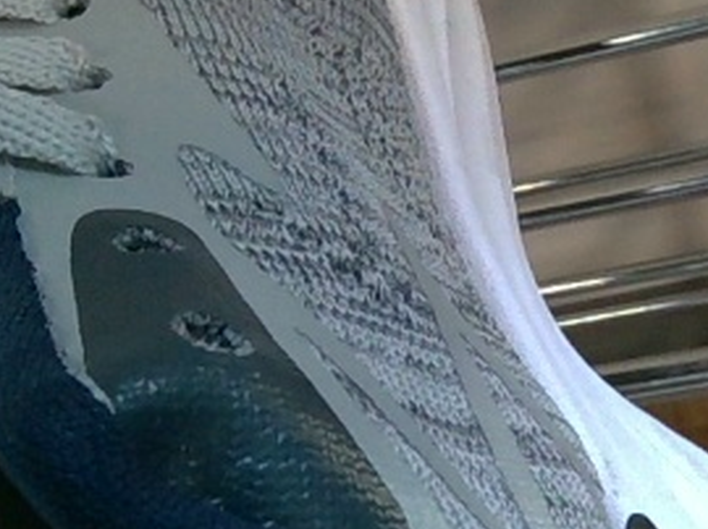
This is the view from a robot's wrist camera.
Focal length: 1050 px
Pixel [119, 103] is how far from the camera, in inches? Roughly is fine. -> 4 inches
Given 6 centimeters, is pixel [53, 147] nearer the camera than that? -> no
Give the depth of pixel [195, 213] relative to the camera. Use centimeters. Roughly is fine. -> 9 centimeters
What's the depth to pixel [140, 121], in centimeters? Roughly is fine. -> 9 centimeters
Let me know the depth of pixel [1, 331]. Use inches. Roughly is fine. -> 3 inches
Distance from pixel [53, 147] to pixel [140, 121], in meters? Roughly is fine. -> 0.01 meters
